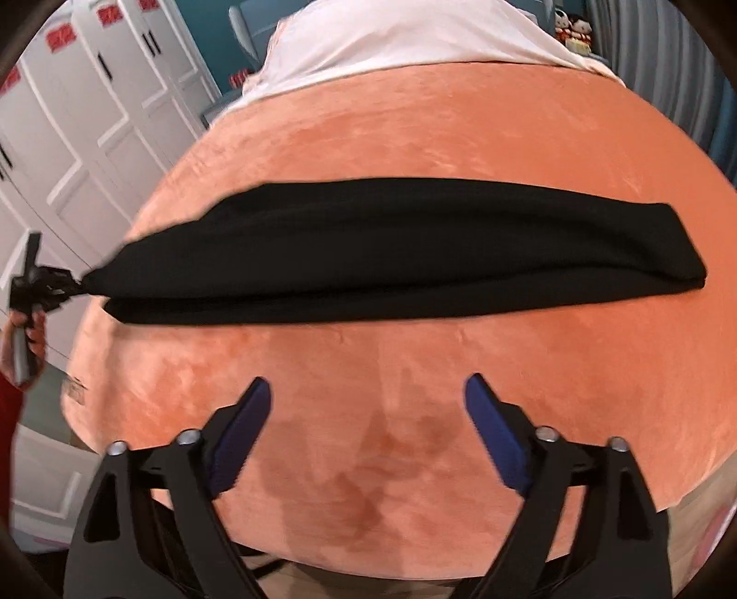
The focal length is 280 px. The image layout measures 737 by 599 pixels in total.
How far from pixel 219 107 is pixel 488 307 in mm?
2099

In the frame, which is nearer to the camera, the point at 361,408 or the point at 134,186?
the point at 361,408

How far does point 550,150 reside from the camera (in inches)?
13.45

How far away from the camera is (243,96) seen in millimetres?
1020

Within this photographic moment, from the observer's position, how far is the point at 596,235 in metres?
0.237

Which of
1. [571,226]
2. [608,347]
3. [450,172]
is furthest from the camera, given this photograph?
[450,172]

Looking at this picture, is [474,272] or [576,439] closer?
[576,439]

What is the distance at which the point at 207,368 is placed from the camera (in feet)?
0.906

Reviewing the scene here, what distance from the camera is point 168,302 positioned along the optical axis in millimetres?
335

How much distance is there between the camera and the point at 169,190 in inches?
24.42

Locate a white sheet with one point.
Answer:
(406, 41)

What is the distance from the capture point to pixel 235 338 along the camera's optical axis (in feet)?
0.944

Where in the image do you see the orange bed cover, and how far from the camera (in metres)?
(414, 368), 0.230 metres

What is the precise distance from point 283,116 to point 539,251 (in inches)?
29.90

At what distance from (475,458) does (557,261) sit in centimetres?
20.3

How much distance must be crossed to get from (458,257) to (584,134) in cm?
44.7

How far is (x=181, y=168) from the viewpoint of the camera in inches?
27.46

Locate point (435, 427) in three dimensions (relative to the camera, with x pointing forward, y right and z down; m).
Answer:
(0.200, 0.054, 0.099)

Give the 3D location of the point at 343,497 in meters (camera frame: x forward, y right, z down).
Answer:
(0.184, -0.018, 0.156)
